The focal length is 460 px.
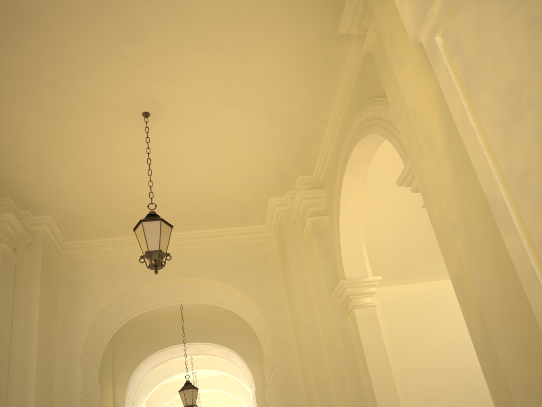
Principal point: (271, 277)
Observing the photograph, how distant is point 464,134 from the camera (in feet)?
7.27

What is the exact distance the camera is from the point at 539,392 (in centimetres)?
254

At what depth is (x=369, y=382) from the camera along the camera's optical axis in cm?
690

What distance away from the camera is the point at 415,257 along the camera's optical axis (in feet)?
43.3

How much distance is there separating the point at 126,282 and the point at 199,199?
90.1 inches

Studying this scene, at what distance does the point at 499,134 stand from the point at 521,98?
0.18 m

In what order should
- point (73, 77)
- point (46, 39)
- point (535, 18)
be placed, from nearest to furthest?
point (535, 18) → point (46, 39) → point (73, 77)

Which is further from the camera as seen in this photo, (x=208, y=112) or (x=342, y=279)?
(x=342, y=279)

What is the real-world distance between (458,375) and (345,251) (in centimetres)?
853

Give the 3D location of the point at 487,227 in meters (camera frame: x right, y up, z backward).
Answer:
(1.32, 0.31, -2.84)

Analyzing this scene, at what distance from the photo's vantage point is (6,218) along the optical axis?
24.7ft

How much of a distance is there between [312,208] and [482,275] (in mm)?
5682

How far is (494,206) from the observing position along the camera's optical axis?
81.0 inches

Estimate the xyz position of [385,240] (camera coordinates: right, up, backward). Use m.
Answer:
(2.94, 0.94, -11.88)

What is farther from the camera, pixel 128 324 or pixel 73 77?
pixel 128 324

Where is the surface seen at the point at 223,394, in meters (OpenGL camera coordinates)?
(-2.63, -6.48, -25.69)

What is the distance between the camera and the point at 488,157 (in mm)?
2075

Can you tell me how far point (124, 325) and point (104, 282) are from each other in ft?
15.0

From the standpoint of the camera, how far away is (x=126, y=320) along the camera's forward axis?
33.9ft

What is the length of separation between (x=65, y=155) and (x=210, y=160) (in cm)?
224

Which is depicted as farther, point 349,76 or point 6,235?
point 6,235

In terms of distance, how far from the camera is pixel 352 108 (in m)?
6.62

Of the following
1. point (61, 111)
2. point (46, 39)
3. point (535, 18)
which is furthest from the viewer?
point (61, 111)
